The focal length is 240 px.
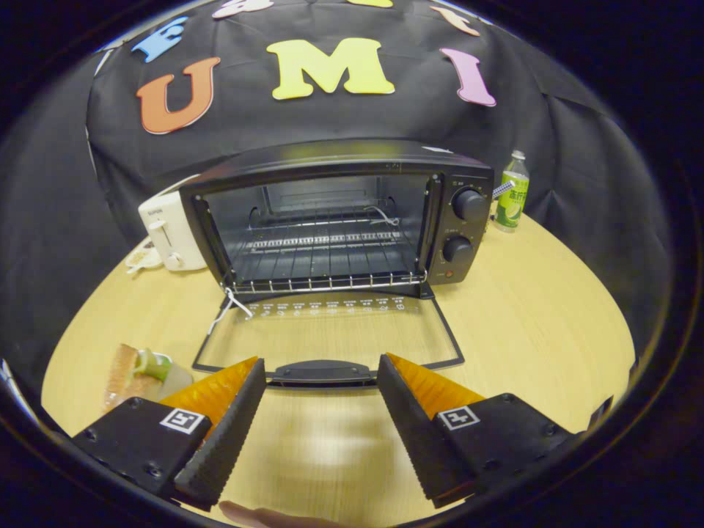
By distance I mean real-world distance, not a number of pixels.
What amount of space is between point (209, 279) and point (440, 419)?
0.405 m

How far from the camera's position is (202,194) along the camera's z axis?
8.01 inches

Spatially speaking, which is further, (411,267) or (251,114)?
(251,114)

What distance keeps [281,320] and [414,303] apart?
0.585ft

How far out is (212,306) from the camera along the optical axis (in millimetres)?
305

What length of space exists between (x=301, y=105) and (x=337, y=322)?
0.624 meters

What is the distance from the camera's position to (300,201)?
1.611 ft

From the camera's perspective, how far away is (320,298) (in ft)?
1.048

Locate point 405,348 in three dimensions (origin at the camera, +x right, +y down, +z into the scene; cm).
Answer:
(6.4, 11.0, 24.9)

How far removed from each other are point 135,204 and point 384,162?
82.2 cm

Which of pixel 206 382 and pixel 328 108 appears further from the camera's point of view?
pixel 328 108

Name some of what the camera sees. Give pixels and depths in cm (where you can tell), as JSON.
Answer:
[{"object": "white string", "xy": [239, 304]}, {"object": "white toaster", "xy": [169, 233], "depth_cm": 30.6}, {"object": "food", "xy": [138, 380]}, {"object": "wooden table", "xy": [528, 323]}, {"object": "black toaster oven", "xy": [345, 212], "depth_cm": 49.2}, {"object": "door handle", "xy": [321, 372]}]

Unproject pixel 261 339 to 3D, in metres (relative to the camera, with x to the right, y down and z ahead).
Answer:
(-0.108, 0.105, 0.258)

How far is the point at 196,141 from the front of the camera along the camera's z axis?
47.4cm

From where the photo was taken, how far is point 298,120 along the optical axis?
51.3 cm

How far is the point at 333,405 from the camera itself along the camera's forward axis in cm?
19.1

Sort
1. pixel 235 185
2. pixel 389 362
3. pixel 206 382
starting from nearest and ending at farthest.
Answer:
pixel 206 382
pixel 389 362
pixel 235 185

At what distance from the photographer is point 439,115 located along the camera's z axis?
53.2 centimetres
